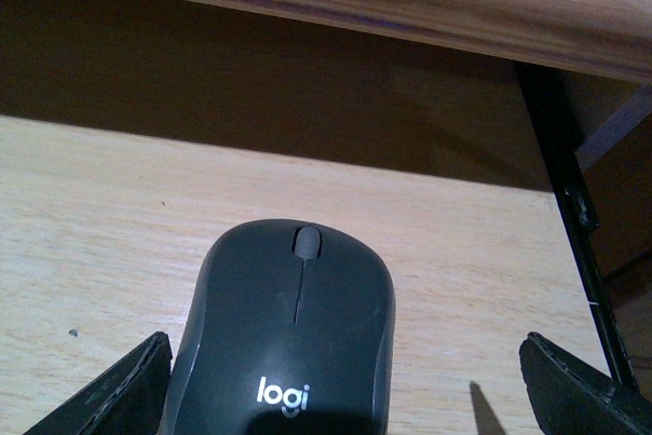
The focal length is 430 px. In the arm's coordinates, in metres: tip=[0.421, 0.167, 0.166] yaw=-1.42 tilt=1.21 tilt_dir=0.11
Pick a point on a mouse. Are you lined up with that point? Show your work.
Mouse: pixel (285, 378)
Where the gripper would land if it went straight down: (340, 349)
Gap right in the picture ≈ -0.013 m
Gap up in the picture ≈ -0.009 m
Picture right, in the arm's axes = (cos(yaw), sin(yaw)) = (cos(-1.42), sin(-1.42)) = (0.150, -0.989)
Picture up, in the arm's axes = (-sin(yaw), cos(yaw)) = (0.989, 0.150)
Move = gap right × picture right + gap up × picture up = -0.013 × (0.150, -0.989) + (-0.009) × (0.989, 0.150) = (-0.011, 0.012) m
Goal = tip + move = (0.421, 0.167) + (-0.011, 0.012) = (0.410, 0.179) m
Distance to move = √((-0.011)² + 0.012²) = 0.016 m
Lined up (within 0.02 m)? 0.016 < 0.02, so yes
